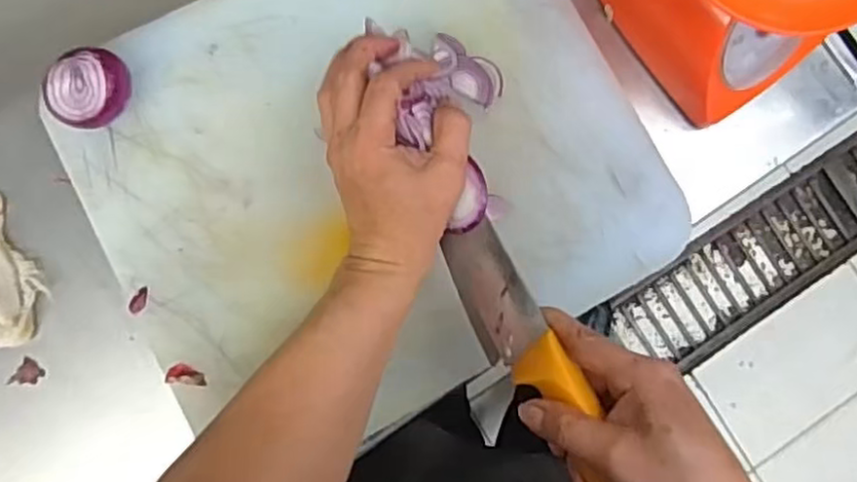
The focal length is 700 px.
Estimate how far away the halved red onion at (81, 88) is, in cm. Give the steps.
Endpoints: (41, 88), (132, 88)
Real size ≈ 6.4 cm
Apparent size = 132 − 41 = 91 px
Depth = focal length × real size ÷ apparent size = 700 × 6.4 ÷ 91 = 49.2 cm
